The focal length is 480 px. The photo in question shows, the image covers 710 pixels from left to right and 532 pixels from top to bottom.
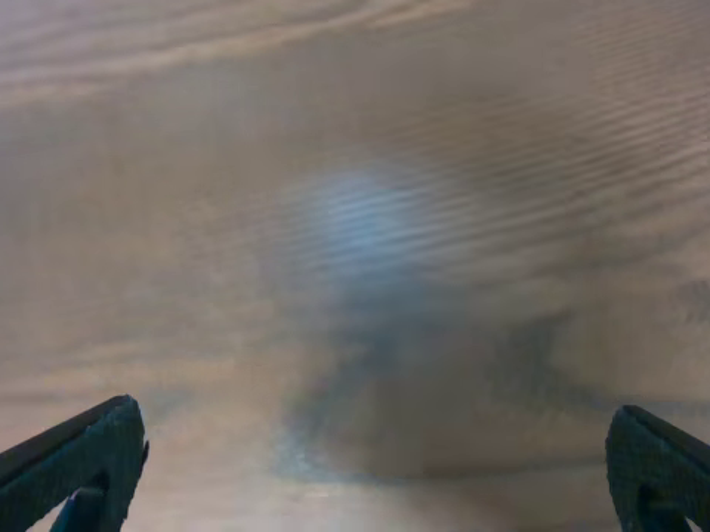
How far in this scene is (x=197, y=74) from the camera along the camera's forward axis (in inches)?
10.58

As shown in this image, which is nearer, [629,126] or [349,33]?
[629,126]

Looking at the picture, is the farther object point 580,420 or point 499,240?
point 499,240

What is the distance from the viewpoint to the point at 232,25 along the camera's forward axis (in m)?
0.281

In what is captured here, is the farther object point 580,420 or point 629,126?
point 629,126

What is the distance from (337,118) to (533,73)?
10.2 centimetres

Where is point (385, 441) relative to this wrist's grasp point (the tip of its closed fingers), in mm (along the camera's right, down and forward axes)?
(8, 32, 86)

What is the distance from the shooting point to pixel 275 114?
25.0cm

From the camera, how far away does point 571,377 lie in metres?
0.181

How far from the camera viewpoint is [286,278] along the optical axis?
213 mm

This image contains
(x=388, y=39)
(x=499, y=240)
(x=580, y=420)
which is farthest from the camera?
(x=388, y=39)

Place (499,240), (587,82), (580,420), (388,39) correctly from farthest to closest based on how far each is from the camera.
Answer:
(388,39), (587,82), (499,240), (580,420)

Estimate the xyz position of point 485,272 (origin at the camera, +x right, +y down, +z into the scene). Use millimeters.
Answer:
(56, 3, 202)

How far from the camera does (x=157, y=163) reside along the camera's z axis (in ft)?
0.813

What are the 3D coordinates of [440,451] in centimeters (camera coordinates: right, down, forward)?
(3.2, 6.9, 17.7)

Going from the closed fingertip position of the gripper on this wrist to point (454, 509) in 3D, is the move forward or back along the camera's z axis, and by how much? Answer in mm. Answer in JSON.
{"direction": "forward", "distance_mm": 74}

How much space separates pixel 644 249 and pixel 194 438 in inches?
7.85

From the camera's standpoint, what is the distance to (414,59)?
0.253m

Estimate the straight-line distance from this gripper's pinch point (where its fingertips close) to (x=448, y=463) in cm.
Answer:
9.4

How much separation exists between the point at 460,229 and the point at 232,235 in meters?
0.104

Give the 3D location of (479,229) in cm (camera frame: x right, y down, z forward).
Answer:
(5.5, -1.6, 21.0)

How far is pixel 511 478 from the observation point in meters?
0.170

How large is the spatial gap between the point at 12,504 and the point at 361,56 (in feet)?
0.811

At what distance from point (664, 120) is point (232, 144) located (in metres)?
0.210

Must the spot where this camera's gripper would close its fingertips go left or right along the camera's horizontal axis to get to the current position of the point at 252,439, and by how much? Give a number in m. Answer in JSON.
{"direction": "left", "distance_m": 0.043}

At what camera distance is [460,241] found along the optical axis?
20.9cm

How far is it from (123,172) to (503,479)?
0.743 ft
